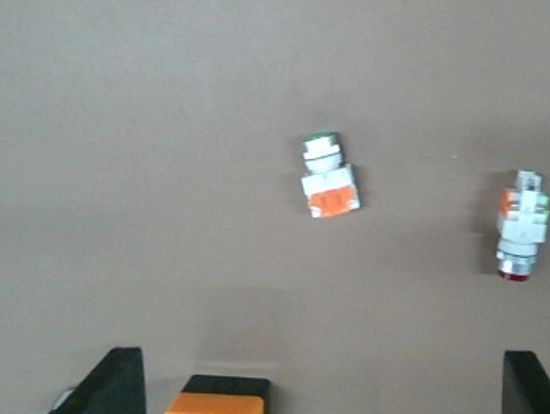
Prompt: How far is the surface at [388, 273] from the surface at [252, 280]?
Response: They're about 4.5 inches apart.

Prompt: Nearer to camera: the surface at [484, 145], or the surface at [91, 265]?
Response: the surface at [484, 145]

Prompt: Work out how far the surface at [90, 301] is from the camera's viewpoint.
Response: Estimated at 21.8 inches.

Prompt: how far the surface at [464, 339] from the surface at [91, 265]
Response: Around 12.6 inches, point to point.

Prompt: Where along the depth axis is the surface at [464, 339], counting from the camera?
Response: Roughly 19.7 inches.

